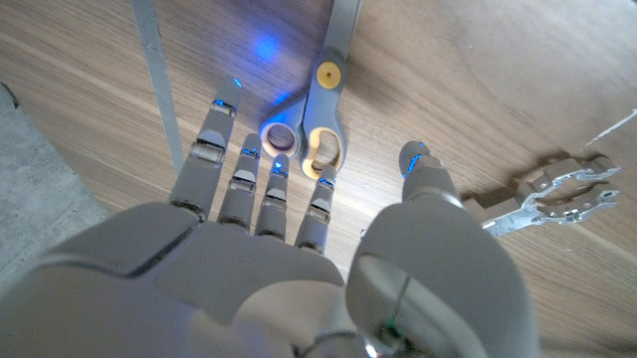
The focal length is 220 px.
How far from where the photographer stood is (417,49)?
5.50 inches

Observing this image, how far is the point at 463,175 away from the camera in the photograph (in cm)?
20.2

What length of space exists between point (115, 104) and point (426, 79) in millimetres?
320

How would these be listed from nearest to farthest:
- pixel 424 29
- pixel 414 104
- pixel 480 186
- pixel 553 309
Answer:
1. pixel 424 29
2. pixel 414 104
3. pixel 480 186
4. pixel 553 309

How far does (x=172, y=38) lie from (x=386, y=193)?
9.33 inches

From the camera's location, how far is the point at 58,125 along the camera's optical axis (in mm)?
316

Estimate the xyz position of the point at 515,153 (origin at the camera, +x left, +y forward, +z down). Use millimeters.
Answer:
(-158, 173, -22)

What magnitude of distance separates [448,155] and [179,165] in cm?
33.0

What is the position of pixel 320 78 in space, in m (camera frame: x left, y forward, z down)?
(-0.005, 0.155, -0.069)

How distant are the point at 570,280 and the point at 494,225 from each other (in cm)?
19.5

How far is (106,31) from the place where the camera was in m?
0.187

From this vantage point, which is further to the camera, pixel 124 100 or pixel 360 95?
pixel 124 100

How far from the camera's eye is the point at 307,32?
0.149 meters

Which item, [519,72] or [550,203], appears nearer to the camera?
[519,72]

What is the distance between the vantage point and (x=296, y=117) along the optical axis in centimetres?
18.7

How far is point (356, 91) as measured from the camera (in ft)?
0.558

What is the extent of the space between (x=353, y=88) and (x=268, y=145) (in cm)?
9.9

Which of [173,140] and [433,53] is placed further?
[173,140]

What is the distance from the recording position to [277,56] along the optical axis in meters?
0.165

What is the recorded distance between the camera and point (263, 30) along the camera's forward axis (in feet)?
0.509

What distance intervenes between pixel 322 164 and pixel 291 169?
43 mm

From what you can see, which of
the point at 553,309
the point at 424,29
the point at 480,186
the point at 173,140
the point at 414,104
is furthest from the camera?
the point at 553,309

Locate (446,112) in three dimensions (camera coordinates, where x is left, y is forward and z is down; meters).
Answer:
(-0.098, 0.164, -0.049)
